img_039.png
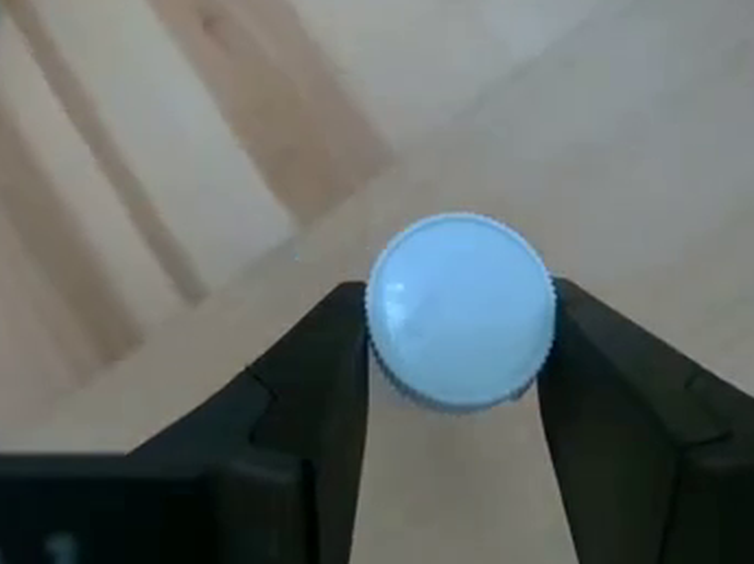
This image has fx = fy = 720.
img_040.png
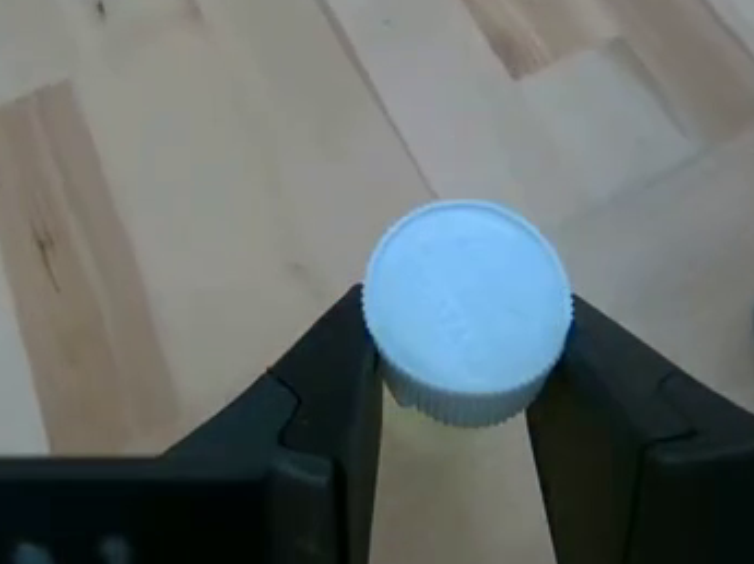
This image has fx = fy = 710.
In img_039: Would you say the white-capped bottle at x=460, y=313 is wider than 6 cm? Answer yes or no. no
